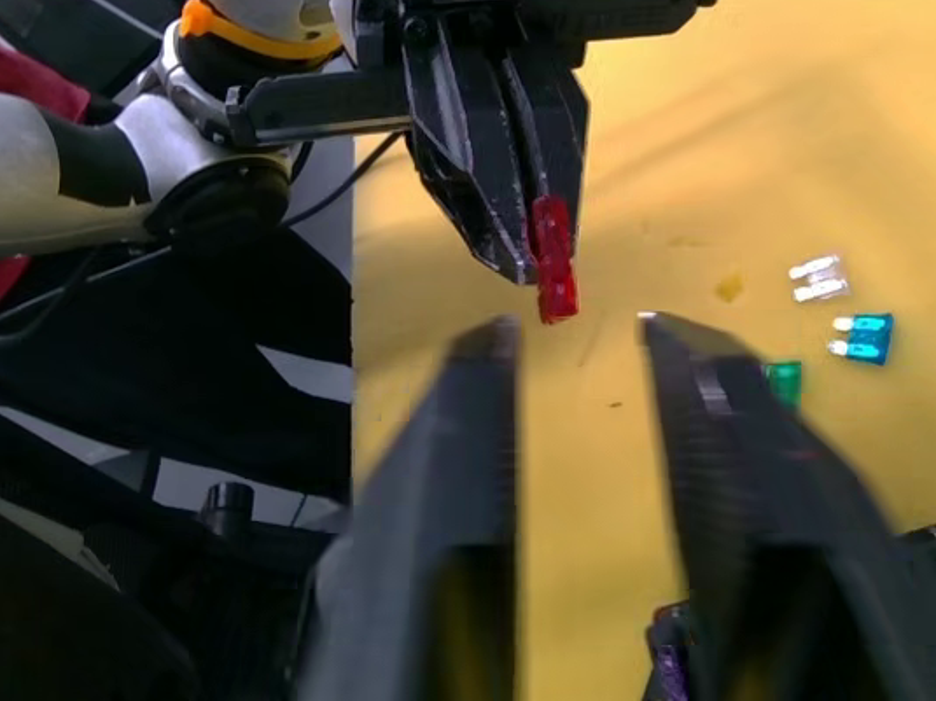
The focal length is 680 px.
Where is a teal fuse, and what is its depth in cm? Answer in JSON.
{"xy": [866, 340], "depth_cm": 22.8}
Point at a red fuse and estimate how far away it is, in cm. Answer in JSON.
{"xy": [555, 257], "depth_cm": 11.2}
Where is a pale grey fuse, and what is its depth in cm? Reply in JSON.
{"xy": [819, 280], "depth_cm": 25.5}
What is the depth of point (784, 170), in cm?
29.4
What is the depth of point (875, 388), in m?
0.225
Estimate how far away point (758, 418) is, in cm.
7.0
